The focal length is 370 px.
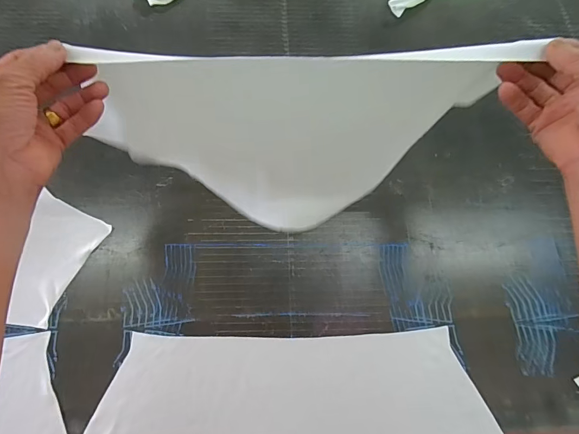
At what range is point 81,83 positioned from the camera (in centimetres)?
31.3

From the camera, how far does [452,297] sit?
1.645 feet

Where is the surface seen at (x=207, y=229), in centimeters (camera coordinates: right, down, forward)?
(-11.5, 1.7, 50.5)

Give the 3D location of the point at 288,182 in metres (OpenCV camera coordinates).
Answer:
(-0.002, -0.045, 0.483)

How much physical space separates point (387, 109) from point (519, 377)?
0.372 m

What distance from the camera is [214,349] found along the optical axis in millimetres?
452

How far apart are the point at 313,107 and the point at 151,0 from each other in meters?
0.408

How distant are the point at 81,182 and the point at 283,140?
0.299m

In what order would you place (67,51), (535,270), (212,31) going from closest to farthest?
(67,51), (535,270), (212,31)

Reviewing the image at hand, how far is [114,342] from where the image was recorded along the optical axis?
445 mm

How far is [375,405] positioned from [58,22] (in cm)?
77.1

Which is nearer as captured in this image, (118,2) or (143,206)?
(143,206)

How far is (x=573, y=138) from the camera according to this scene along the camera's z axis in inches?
12.06

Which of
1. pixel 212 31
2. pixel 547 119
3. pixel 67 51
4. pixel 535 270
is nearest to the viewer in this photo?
pixel 67 51

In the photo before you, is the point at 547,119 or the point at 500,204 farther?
the point at 500,204

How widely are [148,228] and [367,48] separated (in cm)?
45.7

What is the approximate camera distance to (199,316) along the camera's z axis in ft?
1.527

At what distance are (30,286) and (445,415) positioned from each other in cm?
54.3

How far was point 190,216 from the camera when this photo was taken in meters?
0.509

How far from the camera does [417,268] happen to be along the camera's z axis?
1.674 ft

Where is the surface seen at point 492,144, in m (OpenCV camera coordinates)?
(0.301, -0.109, 0.568)

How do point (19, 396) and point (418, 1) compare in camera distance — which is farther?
point (418, 1)

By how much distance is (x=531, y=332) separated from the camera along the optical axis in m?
0.498
